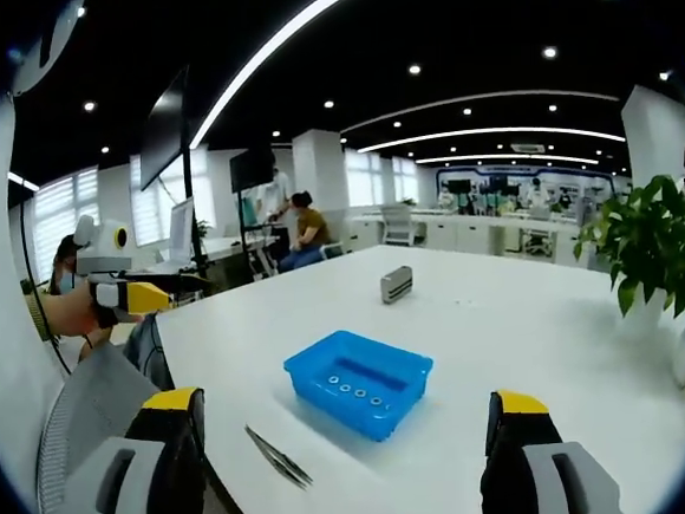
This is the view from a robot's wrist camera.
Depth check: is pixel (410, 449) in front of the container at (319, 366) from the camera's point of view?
Yes.
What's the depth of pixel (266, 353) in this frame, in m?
0.424m.
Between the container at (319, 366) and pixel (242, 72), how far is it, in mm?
2504mm.
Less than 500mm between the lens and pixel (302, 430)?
Yes.
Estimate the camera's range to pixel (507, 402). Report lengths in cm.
7.2cm.
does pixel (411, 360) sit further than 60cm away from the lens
No.
